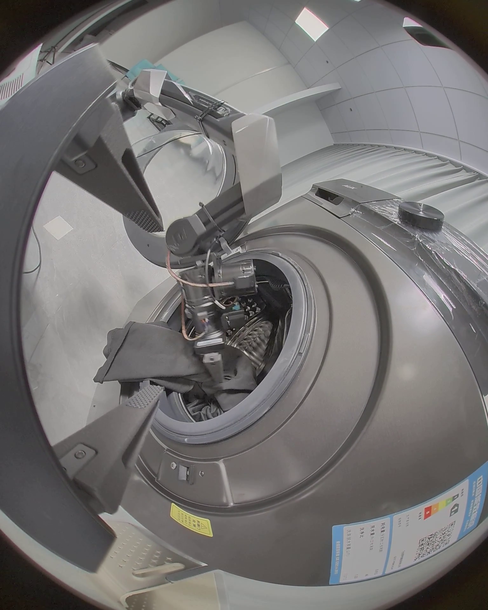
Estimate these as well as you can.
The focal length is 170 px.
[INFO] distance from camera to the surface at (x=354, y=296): 14.1 centimetres
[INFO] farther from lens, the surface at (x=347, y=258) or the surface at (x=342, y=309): the surface at (x=347, y=258)
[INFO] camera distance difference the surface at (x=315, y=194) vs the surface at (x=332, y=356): 19.1 centimetres
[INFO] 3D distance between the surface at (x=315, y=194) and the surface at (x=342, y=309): 31.6 centimetres
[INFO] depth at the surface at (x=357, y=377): 10.0 centimetres
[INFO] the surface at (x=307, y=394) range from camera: 11.7 centimetres
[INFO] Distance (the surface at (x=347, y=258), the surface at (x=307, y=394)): 15.3 centimetres
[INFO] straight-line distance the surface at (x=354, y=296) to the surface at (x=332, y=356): 6.3 centimetres
